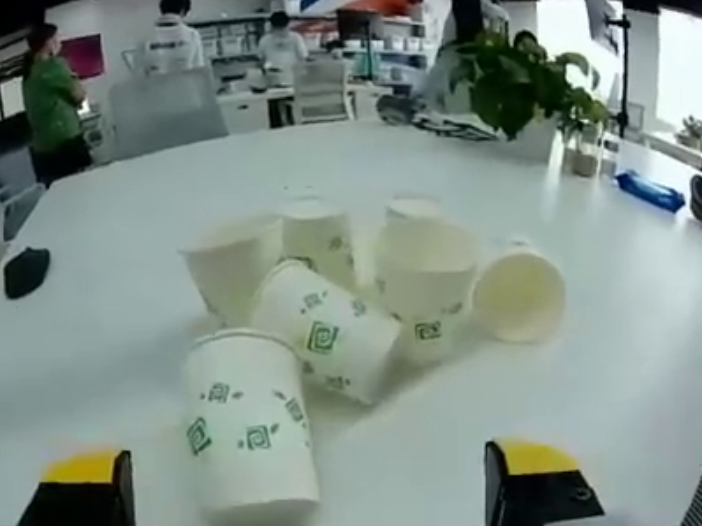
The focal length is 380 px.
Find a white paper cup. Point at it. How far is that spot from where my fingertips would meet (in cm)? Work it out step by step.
Where the fingertips would meet: pixel (300, 424), depth ≈ 12.4 cm
White paper cup: pixel (233, 255), depth ≈ 21.1 cm
Forward = object depth - fingertip depth = 21.1 - 12.4 = 8.7 cm
Right of the fingertips ≈ -4.0 cm
Down from the fingertips ≈ -6.4 cm
Total distance = sqrt(forward^2 + right^2 + down^2) = sqrt(8.7^2 + (-4.0)^2 + (-6.4)^2) = 11.5 cm
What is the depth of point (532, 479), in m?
0.074
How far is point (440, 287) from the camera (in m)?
0.204
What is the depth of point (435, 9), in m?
4.728
